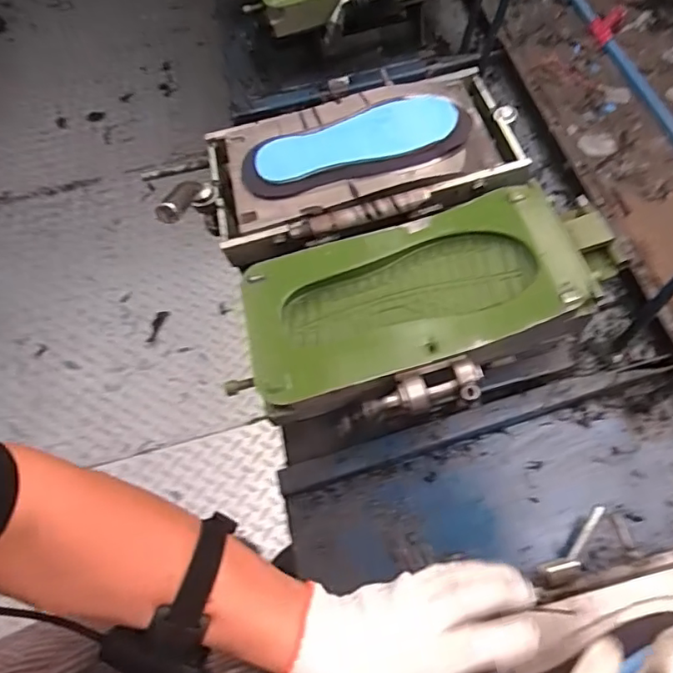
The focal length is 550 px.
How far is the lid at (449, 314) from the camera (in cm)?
57.5
